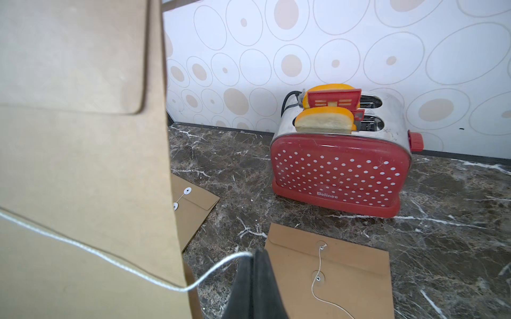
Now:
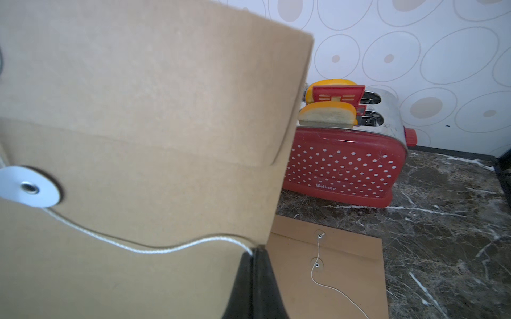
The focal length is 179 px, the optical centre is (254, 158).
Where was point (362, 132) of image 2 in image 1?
[360, 137]
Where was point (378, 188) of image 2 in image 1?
[382, 197]
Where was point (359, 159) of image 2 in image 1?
[359, 165]
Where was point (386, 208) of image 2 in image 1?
[394, 218]
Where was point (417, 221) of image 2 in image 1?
[430, 233]
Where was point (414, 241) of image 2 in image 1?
[426, 255]
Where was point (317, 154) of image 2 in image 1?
[315, 161]
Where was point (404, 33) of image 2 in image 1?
[405, 34]
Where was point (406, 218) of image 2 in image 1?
[417, 230]
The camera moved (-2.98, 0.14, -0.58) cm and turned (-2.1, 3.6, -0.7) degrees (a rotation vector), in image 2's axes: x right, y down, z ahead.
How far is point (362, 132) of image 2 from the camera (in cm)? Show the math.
Same point in image 1: (360, 137)
Lens distortion: small
With the camera's turn undone = (360, 137) rotated by (2.1, -3.6, 0.7) degrees = (346, 132)
Parallax in x = 346 - 362 = -16 px
Pixels from centre = 346 - 254 = 92 px
Depth = (focal length * move right - pixels from centre * move ahead) / parallax = (179 * (-2.98) - 92 * (-0.58)) / (-16) = (-533.42 - (-53.36)) / (-16) = -480.06 / (-16) = 30.0 cm
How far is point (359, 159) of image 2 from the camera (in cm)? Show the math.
Same point in image 1: (359, 165)
Lens distortion: small
With the camera's turn undone = (359, 165) rotated by (2.1, -3.6, 0.7) degrees = (344, 159)
Parallax in x = 344 - 359 = -15 px
Pixels from centre = 344 - 254 = 90 px
Depth = (focal length * move right - pixels from centre * move ahead) / parallax = (179 * (-2.98) - 90 * (-0.58)) / (-15) = (-533.42 - (-52.2)) / (-15) = -481.22 / (-15) = 32.1 cm
